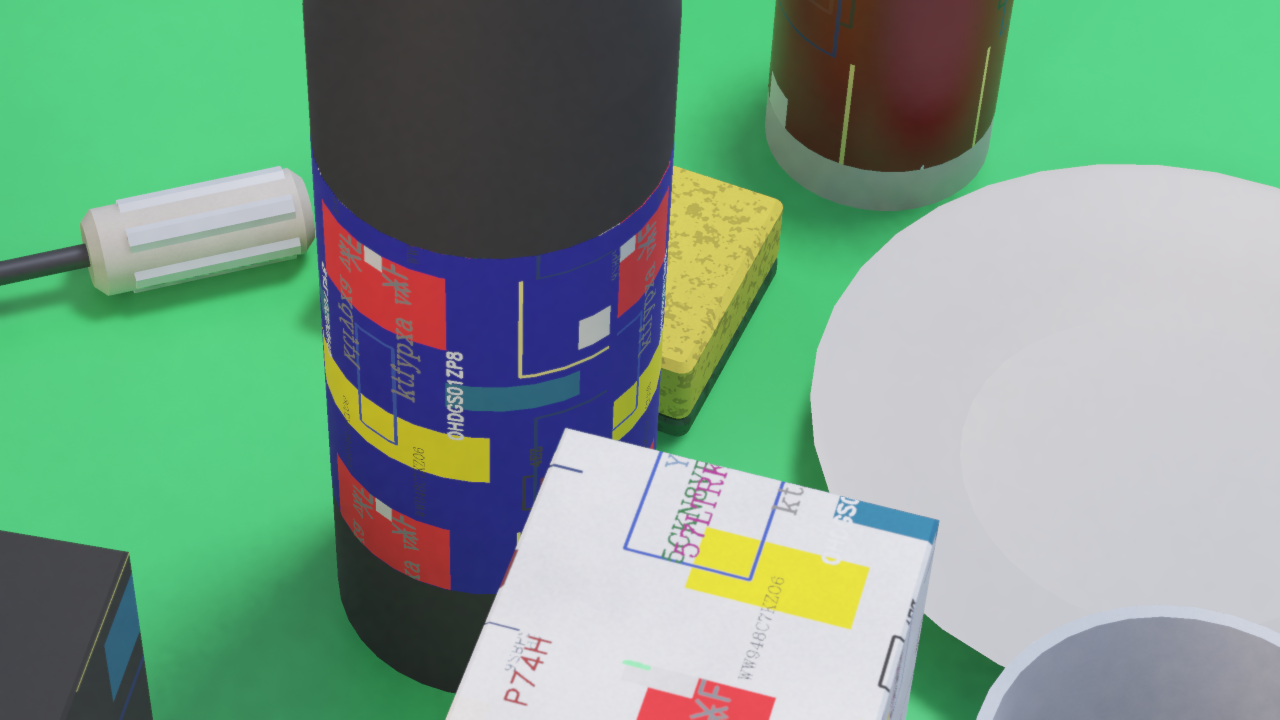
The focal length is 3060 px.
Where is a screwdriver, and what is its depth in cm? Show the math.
Pixel: (183, 234)
Edge pixels: (144, 194), (164, 286)
Size in the image = √((164 − 144)² + (286 − 194)²) = 94 px
Actual size ≈ 2.4 cm
Depth = focal length × actual size / size in the image = 3060 × 2.4 / 94 = 78.1 cm
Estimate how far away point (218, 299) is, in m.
0.809
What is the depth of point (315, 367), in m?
0.794
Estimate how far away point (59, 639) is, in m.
0.576
